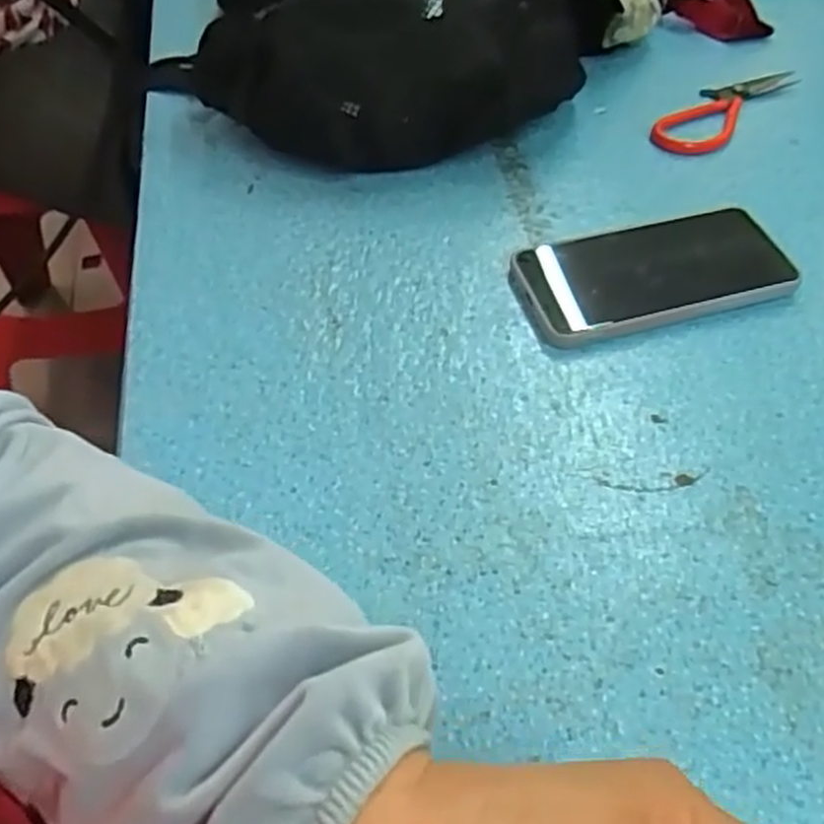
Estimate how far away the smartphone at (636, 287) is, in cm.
47.8
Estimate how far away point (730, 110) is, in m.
0.609
